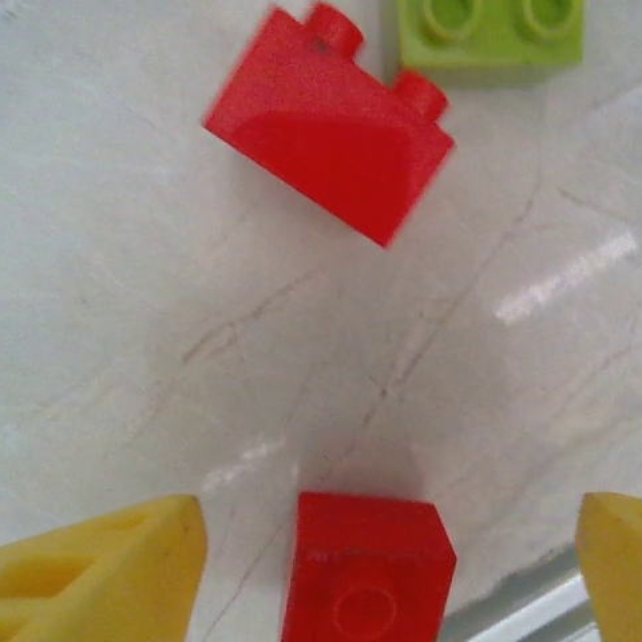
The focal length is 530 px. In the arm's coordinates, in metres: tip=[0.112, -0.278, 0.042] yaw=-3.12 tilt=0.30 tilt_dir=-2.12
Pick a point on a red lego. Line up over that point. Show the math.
Red lego: pixel (367, 583)
Where the gripper would land: (368, 452)
Error right in the image ≈ -0.003 m
Error up in the image ≈ -0.018 m
Image right, in the arm's axes = (cos(yaw), sin(yaw)) = (cos(-3.12), sin(-3.12)) = (-1.000, -0.022)
Image up, in the arm's axes = (-sin(yaw), cos(yaw)) = (0.022, -1.000)
Move = error right × image right + error up × image up = -0.003 × (-1.000, -0.022) + (-0.018) × (0.022, -1.000) = (0.003, 0.018) m
New position = tip + move = (0.112, -0.278) + (0.003, 0.018) = (0.115, -0.260) m
Length of the move = √(0.003² + 0.018²) = 0.018 m
Lined up before the move (within 0.02 m)? 0.018 < 0.02, so yes
